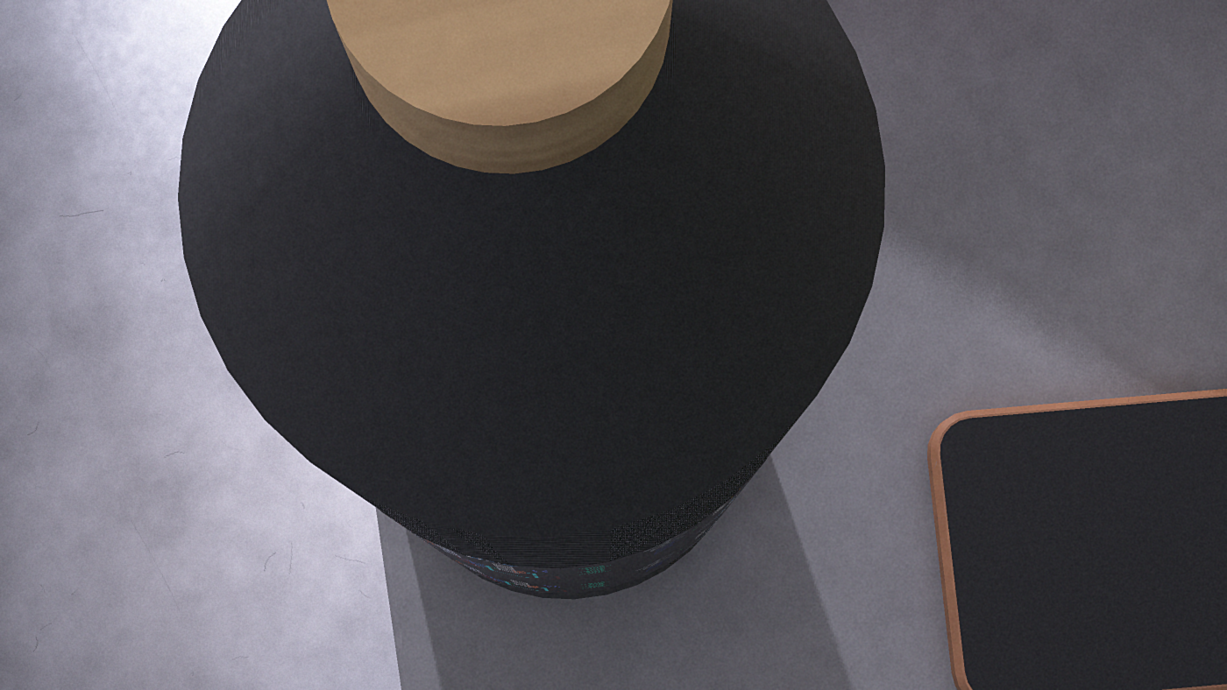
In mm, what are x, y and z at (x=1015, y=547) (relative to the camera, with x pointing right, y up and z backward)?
(95, -48, -457)

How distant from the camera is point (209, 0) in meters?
1.269

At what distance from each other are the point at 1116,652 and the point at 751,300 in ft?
0.888

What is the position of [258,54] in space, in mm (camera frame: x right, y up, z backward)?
(-40, 33, -218)

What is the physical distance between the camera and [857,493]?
0.467 meters

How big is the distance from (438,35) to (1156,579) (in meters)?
0.337

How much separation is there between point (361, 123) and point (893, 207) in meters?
0.306

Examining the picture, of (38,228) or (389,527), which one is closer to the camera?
(389,527)

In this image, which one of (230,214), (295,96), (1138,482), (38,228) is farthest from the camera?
(38,228)

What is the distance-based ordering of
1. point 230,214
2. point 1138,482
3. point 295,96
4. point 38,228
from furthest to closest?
point 38,228 → point 1138,482 → point 230,214 → point 295,96

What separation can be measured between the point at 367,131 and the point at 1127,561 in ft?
1.031

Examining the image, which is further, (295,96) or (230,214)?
(230,214)

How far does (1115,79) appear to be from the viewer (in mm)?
484

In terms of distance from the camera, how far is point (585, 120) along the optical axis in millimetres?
166

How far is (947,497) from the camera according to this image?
0.459 metres

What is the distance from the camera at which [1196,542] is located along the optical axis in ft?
1.500

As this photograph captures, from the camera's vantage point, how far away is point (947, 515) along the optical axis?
0.458 meters

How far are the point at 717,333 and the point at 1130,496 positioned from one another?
272 millimetres

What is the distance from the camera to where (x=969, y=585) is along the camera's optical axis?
1.494 feet

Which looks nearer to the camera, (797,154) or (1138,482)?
(797,154)

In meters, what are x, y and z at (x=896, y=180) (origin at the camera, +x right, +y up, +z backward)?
(0.070, 0.041, -0.480)

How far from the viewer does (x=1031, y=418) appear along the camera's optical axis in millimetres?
462
